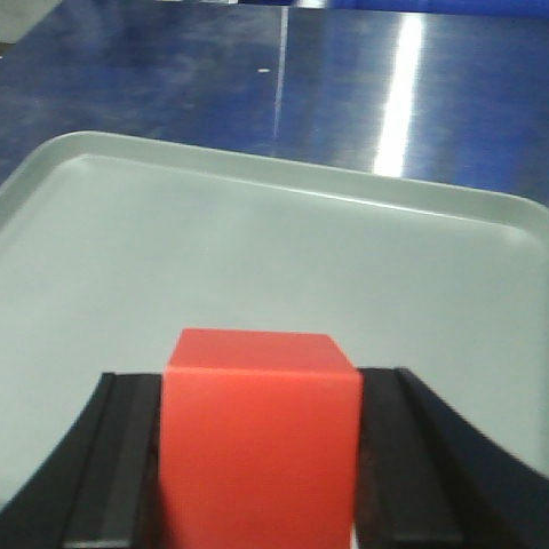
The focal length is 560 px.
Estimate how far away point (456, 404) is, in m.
0.26
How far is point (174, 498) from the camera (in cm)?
9.3
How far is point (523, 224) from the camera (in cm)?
32.1
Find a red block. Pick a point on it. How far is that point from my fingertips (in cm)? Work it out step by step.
Where the fingertips would meet: at (257, 396), depth: about 12.0 cm
Red block: at (260, 416), depth: about 9.3 cm
Ahead = object depth - fingertip depth = 9.3 - 12.0 = -2.7 cm
Right of the fingertips: about 0.0 cm
Down from the fingertips: about -0.3 cm
Total distance = sqrt(ahead^2 + right^2 + down^2) = sqrt((-2.7)^2 + 0.0^2 + (-0.3)^2) = 2.7 cm
